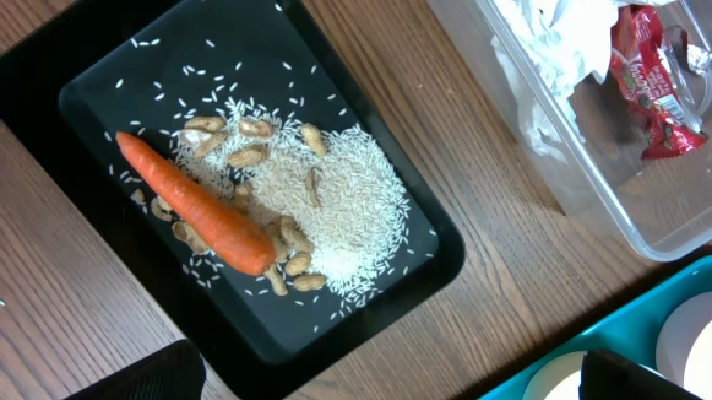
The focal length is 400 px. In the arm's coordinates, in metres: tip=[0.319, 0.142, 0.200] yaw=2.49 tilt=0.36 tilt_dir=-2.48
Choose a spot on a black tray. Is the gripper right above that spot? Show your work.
Black tray: at (265, 366)
Spot straight below the gripper: (366, 238)
Error right in the image ≈ -0.078 m
Error up in the image ≈ -0.099 m
Image right, in the arm's axes = (cos(yaw), sin(yaw)) = (cos(2.49), sin(2.49)) = (-0.795, 0.606)
Image up, in the arm's axes = (-sin(yaw), cos(yaw)) = (-0.606, -0.795)
Move = error right · image right + error up · image up = -0.078 · (-0.795, 0.606) + (-0.099) · (-0.606, -0.795) = (0.122, 0.031) m
Goal = tip + move = (0.319, 0.142) + (0.122, 0.031) = (0.441, 0.173) m
Length of the move = √(0.122² + 0.031²) = 0.126 m
Lined up (within 0.02 m)? 0.126 ≥ 0.02, so no
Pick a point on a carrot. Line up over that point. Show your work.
Carrot: at (238, 241)
Spot straight below the gripper: (366, 238)
Error right in the image ≈ -0.084 m
Error up in the image ≈ 0.004 m
Image right, in the arm's axes = (cos(yaw), sin(yaw)) = (cos(2.49), sin(2.49)) = (-0.795, 0.606)
Image up, in the arm's axes = (-sin(yaw), cos(yaw)) = (-0.606, -0.795)
Move = error right · image right + error up · image up = -0.084 · (-0.795, 0.606) + 0.004 · (-0.606, -0.795) = (0.064, -0.054) m
Goal = tip + move = (0.319, 0.142) + (0.064, -0.054) = (0.383, 0.088) m
Length of the move = √(0.064² + (-0.054)²) = 0.084 m
Already lined up (within 0.02 m)? 0.084 ≥ 0.02, so no
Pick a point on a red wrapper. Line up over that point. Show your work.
Red wrapper: at (639, 69)
Spot straight below the gripper: (366, 238)
Error right in the image ≈ 0.175 m
Error up in the image ≈ 0.116 m
Image right, in the arm's axes = (cos(yaw), sin(yaw)) = (cos(2.49), sin(2.49)) = (-0.795, 0.606)
Image up, in the arm's axes = (-sin(yaw), cos(yaw)) = (-0.606, -0.795)
Move = error right · image right + error up · image up = 0.175 · (-0.795, 0.606) + 0.116 · (-0.606, -0.795) = (-0.209, 0.014) m
Goal = tip + move = (0.319, 0.142) + (-0.209, 0.014) = (0.110, 0.156) m
Length of the move = √((-0.209)² + 0.014²) = 0.209 m
Already lined up (within 0.02 m)? 0.209 ≥ 0.02, so no
